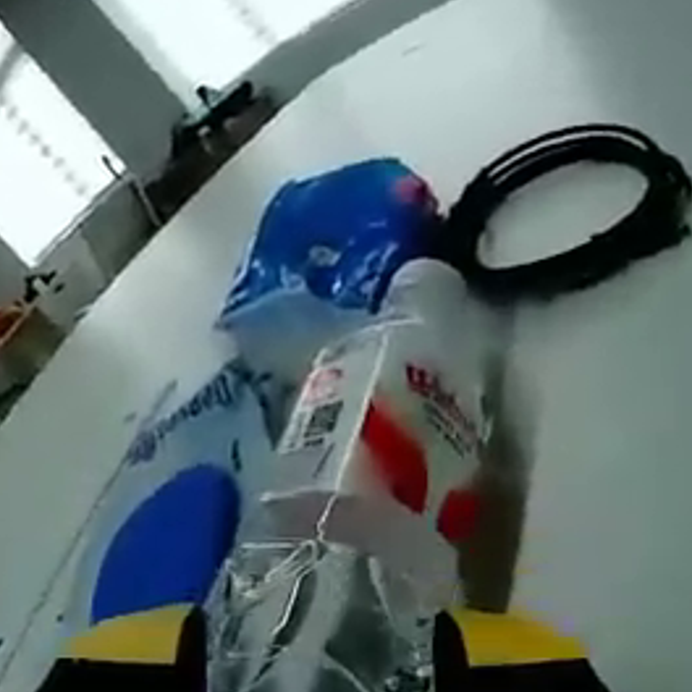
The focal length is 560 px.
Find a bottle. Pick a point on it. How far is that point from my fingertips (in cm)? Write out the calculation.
Where the fingertips would meet: at (327, 569), depth: about 12.4 cm
Bottle: at (339, 577), depth: about 12.1 cm
Ahead = object depth - fingertip depth = 12.1 - 12.4 = -0.3 cm
Right of the fingertips: about 0.3 cm
Down from the fingertips: about 0.1 cm
Distance = sqrt(ahead^2 + right^2 + down^2) = sqrt((-0.3)^2 + 0.3^2 + 0.1^2) = 0.4 cm
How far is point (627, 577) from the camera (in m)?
0.13
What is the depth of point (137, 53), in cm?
272.3
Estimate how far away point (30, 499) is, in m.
0.47
